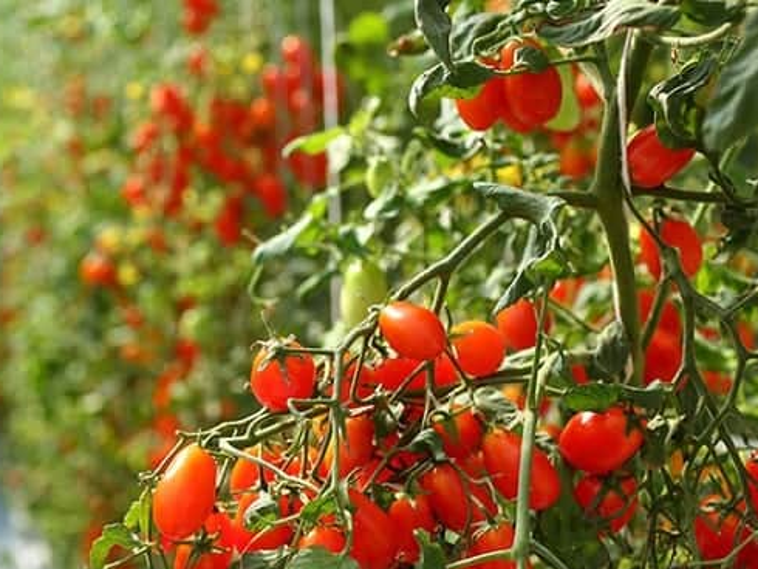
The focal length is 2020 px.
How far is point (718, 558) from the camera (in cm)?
84.9
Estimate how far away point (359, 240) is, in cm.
104.5
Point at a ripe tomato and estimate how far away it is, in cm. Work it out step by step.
Position in the image: (186, 494)
Endpoints: (169, 538), (200, 447)
Span in the image = √((200 - 169)² + (538 - 447)²) = 96 px
Real span ≈ 4.0 cm
Distance from the camera = focal length · real span / span in the image = 2020 · 4.0 / 96 = 84.2 cm
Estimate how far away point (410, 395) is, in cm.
87.2
